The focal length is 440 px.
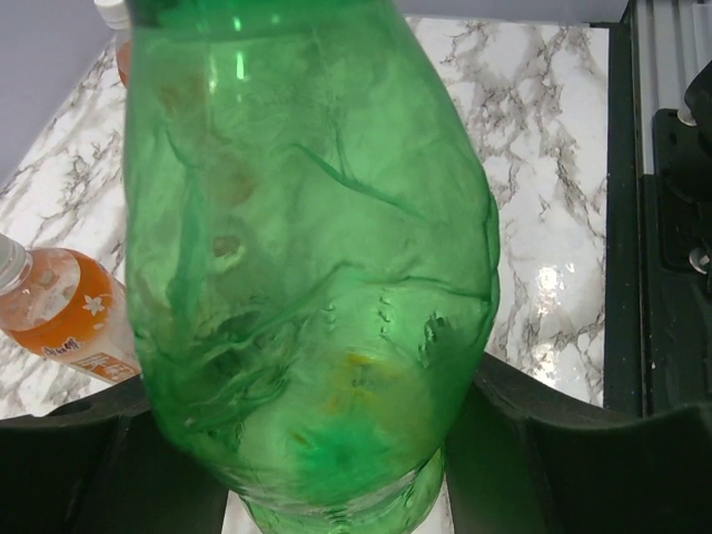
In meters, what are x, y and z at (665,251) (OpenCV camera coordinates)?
(0.289, -0.019, 0.406)

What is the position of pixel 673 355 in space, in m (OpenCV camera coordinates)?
(0.271, 0.072, 0.371)

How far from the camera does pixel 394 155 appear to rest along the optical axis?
78mm

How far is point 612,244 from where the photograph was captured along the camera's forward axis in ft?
1.39

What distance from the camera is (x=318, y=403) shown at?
83mm

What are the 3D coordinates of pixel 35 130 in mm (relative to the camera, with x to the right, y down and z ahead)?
(-437, -191, 581)

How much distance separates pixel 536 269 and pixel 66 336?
0.38m

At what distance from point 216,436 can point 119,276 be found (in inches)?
17.66

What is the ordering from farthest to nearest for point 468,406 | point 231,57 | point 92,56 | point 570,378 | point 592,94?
1. point 92,56
2. point 592,94
3. point 570,378
4. point 468,406
5. point 231,57

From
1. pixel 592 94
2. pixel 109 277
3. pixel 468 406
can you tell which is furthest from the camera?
pixel 592 94

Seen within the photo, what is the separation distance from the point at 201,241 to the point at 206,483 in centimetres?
6.2

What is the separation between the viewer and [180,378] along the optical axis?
8.1cm

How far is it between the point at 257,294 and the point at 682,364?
41.8cm

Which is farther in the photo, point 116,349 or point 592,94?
point 592,94

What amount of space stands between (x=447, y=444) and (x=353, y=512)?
0.104ft

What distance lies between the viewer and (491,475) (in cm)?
8.4

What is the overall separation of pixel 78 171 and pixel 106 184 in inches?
1.98

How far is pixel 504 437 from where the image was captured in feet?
0.24

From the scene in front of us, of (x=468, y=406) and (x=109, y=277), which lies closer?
(x=468, y=406)

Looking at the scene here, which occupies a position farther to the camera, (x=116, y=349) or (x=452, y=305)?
(x=116, y=349)

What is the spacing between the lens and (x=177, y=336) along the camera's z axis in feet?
0.25

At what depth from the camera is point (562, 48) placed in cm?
54.7

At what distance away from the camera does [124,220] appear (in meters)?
0.50
